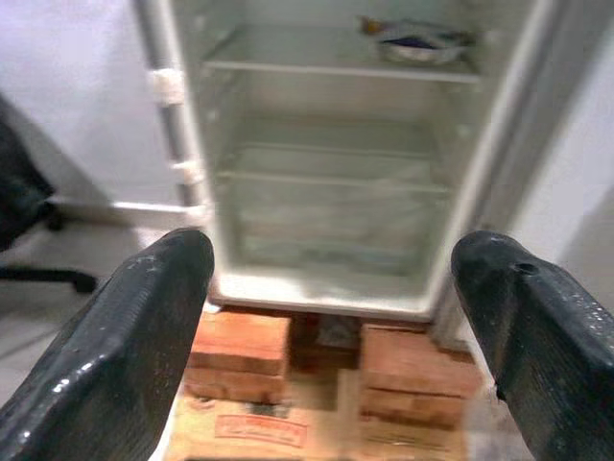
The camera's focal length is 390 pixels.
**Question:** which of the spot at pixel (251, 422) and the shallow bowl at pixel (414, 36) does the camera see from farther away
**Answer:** The spot at pixel (251, 422)

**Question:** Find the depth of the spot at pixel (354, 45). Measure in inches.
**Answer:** 22.2 inches

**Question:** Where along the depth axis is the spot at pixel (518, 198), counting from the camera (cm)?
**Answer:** 47.6 centimetres

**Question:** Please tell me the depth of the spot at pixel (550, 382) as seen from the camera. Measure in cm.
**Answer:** 6.4 centimetres

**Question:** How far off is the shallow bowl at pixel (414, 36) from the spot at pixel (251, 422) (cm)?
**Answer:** 75.3 centimetres

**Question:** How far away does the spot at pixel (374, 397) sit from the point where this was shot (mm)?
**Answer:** 727 millimetres

